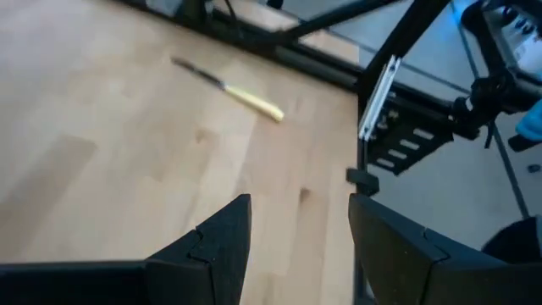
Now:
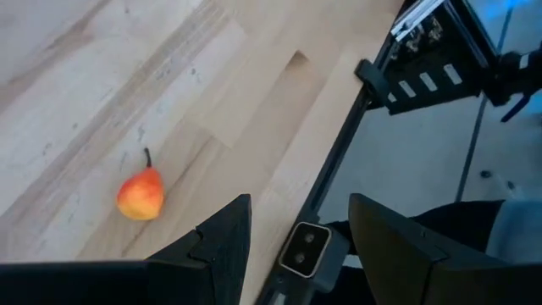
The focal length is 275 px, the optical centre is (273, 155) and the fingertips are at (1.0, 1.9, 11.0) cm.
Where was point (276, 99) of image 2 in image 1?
[302, 228]
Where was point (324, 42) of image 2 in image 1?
[316, 172]
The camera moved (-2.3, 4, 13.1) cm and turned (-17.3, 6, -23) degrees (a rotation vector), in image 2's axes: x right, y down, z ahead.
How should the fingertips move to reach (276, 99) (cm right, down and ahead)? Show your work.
Match in image 1: (302, 228)
Lens distortion: small
Corrected for the turn = (302, 228) rotated by (17.3, -6, 23) degrees = (260, 145)
Shift in y = 145 − 99 = 46 px
Pixels from centre = 145 − 155 = -10 px
Depth = (focal length × move down − pixels from centre × move ahead) ÷ shift = (275 × 4 − (-10) × 13.1) ÷ 46 = (1100 − (-131)) ÷ 46 = 1231 ÷ 46 = 26.8 cm
Right of the camera = (x − centre x) × depth ÷ focal length = (276 − 273) × 26.8 ÷ 275 = 0.3 cm
Down from the camera = (y − centre y) × depth ÷ focal length = (99 − 155) × 26.8 ÷ 275 = -5.5 cm
From the fingertips = (right, down, depth) − fingertips = (0.3, -5.5, 26.8) − (1.0, 1.9, 11.0) = (-0.7, -7.4, 15.8) cm
Between the fingers? no
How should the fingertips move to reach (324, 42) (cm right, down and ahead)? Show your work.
Match in image 1: (316, 172)
Lens distortion: small
Corrected for the turn = (316, 172) rotated by (17.3, -6, 23) degrees = (295, 100)
Shift in y = 100 − 42 = 58 px
Pixels from centre = 100 − 155 = -55 px
Depth = (focal length × move down − pixels from centre × move ahead) ÷ shift = (275 × 4 − (-55) × 13.1) ÷ 58 = (1100 − (-720.5)) ÷ 58 = 1820.5 ÷ 58 = 31.4 cm
Right of the camera = (x − centre x) × depth ÷ focal length = (324 − 273) × 31.4 ÷ 275 = 5.8 cm
Down from the camera = (y − centre y) × depth ÷ focal length = (42 − 155) × 31.4 ÷ 275 = -12.9 cm
From the fingertips = (right, down, depth) − fingertips = (5.8, -12.9, 31.4) − (1.0, 1.9, 11.0) = (4.8, -14.8, 20.4) cm
Between the fingers? no
